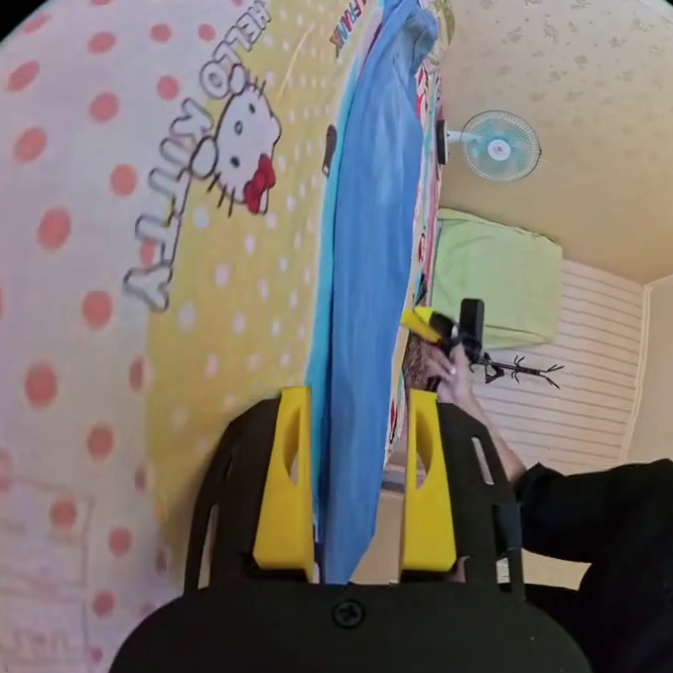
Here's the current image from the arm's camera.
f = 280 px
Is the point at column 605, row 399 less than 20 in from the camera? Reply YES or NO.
NO
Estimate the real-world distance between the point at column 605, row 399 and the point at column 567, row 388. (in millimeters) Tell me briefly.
The point at column 605, row 399 and the point at column 567, row 388 are 384 mm apart.
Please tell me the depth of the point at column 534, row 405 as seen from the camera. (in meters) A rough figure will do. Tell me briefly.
Measured from the camera, the point at column 534, row 405 is 1.62 m away.
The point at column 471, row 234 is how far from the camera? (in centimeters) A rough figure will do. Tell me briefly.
The range from the camera to the point at column 471, row 234 is 159 cm.
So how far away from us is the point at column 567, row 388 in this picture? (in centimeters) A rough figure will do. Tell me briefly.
From the lens, the point at column 567, row 388 is about 155 cm away.
